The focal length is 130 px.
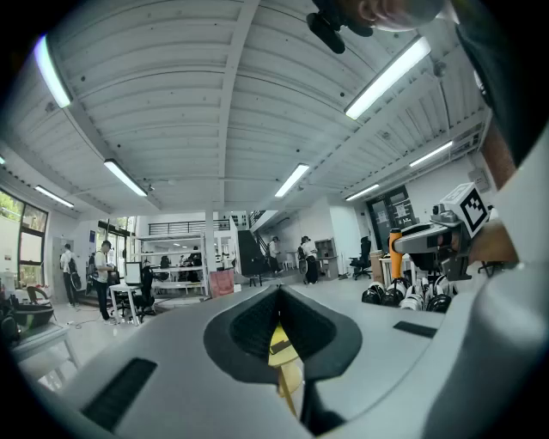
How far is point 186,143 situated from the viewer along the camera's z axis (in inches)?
63.24

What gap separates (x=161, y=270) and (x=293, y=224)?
5122 millimetres

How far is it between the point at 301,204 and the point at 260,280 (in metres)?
3.111

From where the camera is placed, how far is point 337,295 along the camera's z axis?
2493mm

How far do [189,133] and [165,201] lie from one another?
266.0 cm

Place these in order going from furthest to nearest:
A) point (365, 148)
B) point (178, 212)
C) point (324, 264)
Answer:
point (324, 264) > point (178, 212) > point (365, 148)

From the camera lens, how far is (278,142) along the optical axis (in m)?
1.951

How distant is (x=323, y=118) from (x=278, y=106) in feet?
2.206

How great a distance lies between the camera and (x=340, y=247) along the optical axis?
3913mm

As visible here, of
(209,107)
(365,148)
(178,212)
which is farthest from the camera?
(178,212)

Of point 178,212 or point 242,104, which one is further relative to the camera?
point 178,212

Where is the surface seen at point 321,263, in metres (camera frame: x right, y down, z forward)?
(1.620, 1.509, 4.183)

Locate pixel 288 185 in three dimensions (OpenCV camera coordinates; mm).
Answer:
(277, -698, 2578)

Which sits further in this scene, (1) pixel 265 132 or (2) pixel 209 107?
(1) pixel 265 132

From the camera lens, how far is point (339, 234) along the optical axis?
4.034 meters

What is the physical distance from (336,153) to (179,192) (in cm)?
370.6

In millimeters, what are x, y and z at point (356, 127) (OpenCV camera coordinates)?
(1343, -1521, 1658)

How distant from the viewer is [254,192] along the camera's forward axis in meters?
3.589

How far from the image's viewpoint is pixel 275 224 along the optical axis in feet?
22.709

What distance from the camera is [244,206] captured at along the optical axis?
4.142 m

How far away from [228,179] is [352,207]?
15.057ft

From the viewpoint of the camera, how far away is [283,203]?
175.65 inches

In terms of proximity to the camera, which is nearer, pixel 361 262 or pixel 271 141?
pixel 271 141
